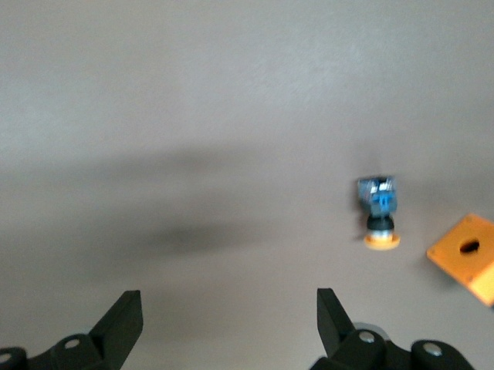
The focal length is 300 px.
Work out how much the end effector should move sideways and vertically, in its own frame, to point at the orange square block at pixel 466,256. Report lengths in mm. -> 251 mm to the right, 35 mm down.
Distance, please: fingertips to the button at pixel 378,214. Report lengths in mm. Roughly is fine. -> Approx. 224 mm.
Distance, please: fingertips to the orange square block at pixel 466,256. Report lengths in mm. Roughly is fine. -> Approx. 296 mm.
